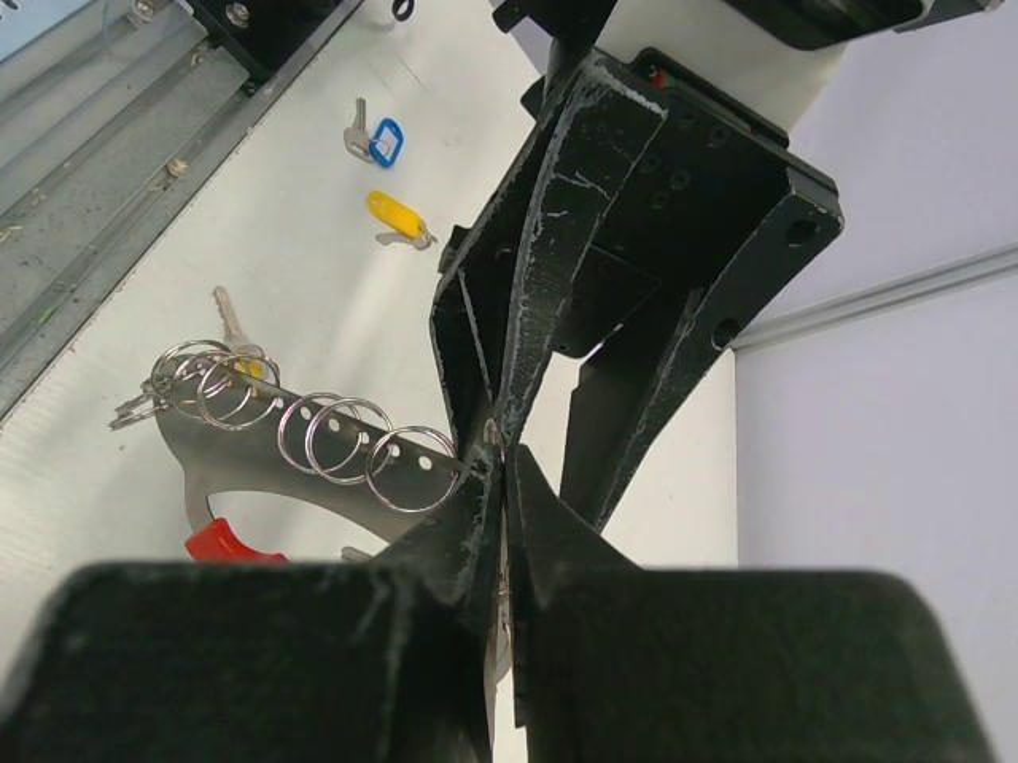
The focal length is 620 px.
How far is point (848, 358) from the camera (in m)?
0.869
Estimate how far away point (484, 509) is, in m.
0.102
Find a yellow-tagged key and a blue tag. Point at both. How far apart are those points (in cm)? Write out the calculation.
Yellow-tagged key: pixel (398, 215), depth ≈ 44.2 cm
Blue tag: pixel (384, 150), depth ≈ 44.8 cm
Difference in the image plane ≈ 5.1 cm
Depth difference = 44.8 − 44.2 = 0.6 cm
Distance = √(difference in the image plane² + depth difference²) = √(5.1² + 0.6²) = 5.1 cm
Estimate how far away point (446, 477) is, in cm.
16.3
